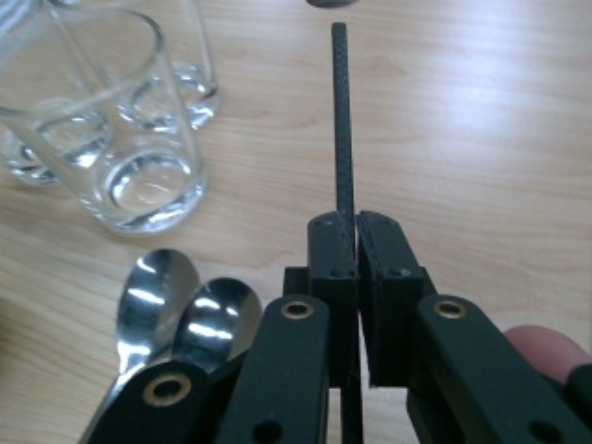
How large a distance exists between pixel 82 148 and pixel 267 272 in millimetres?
110

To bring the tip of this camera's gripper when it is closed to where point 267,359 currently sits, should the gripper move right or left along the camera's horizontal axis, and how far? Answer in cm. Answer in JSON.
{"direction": "left", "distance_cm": 1.9}

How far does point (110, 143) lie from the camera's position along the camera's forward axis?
0.209 m

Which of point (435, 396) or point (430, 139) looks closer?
point (435, 396)

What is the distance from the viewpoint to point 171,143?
0.220 meters

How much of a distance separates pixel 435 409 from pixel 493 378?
18 mm

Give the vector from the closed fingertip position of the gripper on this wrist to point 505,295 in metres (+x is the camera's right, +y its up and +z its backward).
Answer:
(0.079, -0.024, -0.062)

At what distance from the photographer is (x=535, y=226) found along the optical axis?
0.192 m

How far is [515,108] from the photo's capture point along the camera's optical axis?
24.1 centimetres

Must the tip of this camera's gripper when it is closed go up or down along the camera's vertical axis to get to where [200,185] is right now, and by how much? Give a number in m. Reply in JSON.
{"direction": "up", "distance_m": 0.028}

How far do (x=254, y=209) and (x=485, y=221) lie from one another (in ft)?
0.391

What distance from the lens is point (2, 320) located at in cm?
19.5

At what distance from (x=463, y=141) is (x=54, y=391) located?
0.238m

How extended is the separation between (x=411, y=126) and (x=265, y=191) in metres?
0.098

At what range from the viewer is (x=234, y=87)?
0.283 meters

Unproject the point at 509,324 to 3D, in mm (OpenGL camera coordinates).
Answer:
(91, -44, -166)

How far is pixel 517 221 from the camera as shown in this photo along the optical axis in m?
0.195

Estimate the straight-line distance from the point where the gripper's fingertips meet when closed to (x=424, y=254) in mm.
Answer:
91

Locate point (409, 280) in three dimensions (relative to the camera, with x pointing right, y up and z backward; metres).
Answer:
(0.022, -0.011, -0.076)

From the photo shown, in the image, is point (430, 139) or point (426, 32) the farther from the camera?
point (426, 32)

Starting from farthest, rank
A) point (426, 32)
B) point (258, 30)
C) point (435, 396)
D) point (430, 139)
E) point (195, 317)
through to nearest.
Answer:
point (258, 30) → point (426, 32) → point (430, 139) → point (195, 317) → point (435, 396)

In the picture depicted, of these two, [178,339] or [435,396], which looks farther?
[178,339]

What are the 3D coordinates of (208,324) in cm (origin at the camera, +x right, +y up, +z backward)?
(-3.5, -4.1, -16.1)

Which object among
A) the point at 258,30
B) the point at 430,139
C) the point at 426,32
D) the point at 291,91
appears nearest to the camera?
the point at 430,139

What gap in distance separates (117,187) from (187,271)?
7.3 cm

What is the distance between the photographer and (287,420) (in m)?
0.049

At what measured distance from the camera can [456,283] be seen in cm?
17.9
